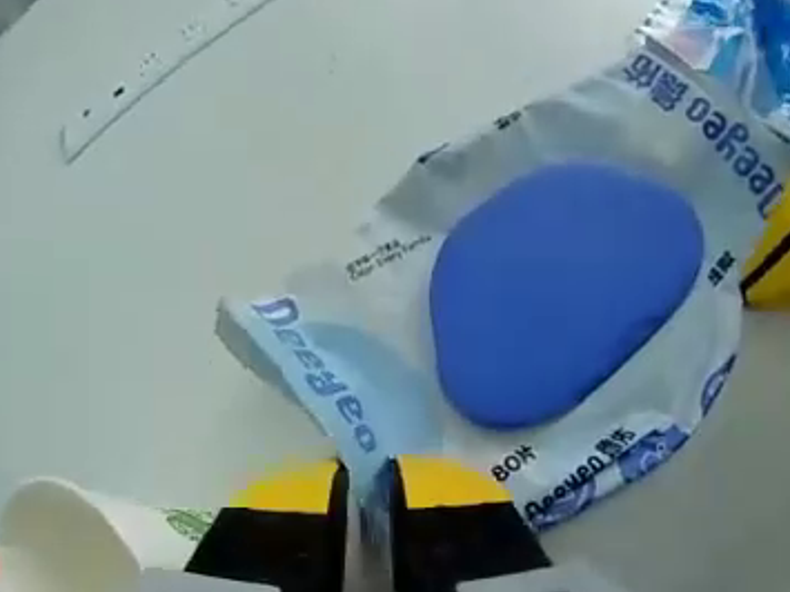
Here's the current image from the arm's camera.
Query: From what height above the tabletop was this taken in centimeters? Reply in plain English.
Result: It's 16.1cm up.
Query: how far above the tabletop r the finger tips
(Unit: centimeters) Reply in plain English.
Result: The tips are 3.3cm up.
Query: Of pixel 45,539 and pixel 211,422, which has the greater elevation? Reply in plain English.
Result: Pixel 45,539 is higher.
